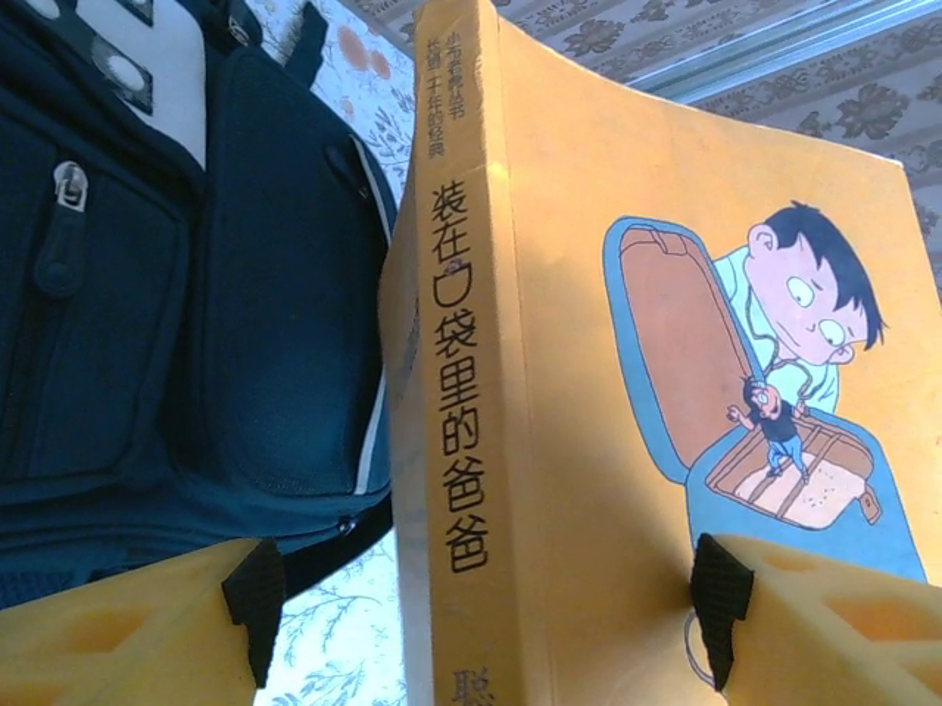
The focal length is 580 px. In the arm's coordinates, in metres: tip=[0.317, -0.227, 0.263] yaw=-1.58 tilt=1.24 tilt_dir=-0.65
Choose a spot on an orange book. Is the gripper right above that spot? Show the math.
Orange book: at (589, 368)
Where the gripper would land: (487, 563)
Error right in the image ≈ -0.001 m
Error up in the image ≈ 0.030 m
Image right, in the arm's axes = (cos(yaw), sin(yaw)) = (cos(-1.58), sin(-1.58)) = (-0.009, -1.000)
Image up, in the arm's axes = (-sin(yaw), cos(yaw)) = (1.000, -0.009)
Move = error right · image right + error up · image up = -0.001 · (-0.009, -1.000) + 0.030 · (1.000, -0.009) = (0.030, 0.001) m
Target = tip + move = (0.317, -0.227) + (0.030, 0.001) = (0.347, -0.226) m
Distance to move = √(0.030² + 0.001²) = 0.030 m
Lined up (within 0.02 m)? 0.030 ≥ 0.02, so no
